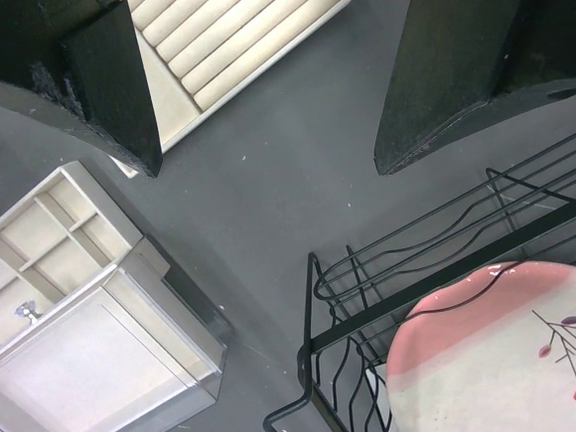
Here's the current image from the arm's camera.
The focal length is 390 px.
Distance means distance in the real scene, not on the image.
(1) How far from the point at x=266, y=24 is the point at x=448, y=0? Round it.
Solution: ~0.23 m
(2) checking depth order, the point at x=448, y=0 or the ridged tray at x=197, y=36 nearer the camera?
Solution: the point at x=448, y=0
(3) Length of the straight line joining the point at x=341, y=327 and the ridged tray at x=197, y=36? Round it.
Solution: ~0.24 m
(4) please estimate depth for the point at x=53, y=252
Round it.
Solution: ~0.38 m
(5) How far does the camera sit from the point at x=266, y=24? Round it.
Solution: ~0.30 m
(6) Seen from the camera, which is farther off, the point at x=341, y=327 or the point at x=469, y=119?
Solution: the point at x=341, y=327
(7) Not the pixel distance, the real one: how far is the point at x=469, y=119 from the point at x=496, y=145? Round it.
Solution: ~0.29 m
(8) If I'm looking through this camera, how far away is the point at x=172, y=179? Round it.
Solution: ~0.35 m
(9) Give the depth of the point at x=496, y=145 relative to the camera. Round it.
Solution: ~0.35 m
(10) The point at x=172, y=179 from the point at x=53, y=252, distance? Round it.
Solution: ~0.15 m
